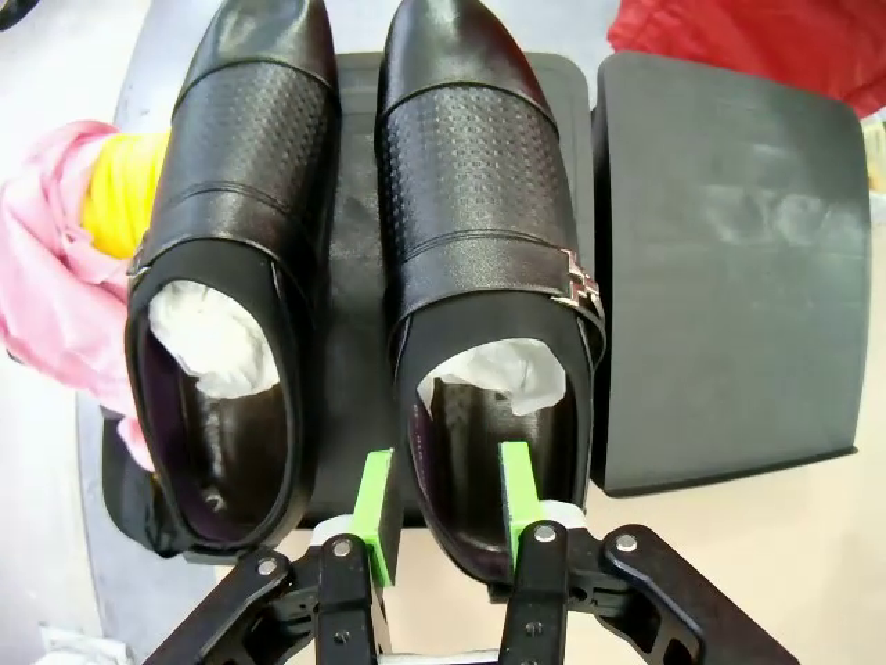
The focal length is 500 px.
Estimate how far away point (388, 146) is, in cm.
20.1
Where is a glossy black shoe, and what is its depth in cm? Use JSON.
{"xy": [478, 225], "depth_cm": 17.3}
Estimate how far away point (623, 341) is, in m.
0.26
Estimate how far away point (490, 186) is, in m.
0.18
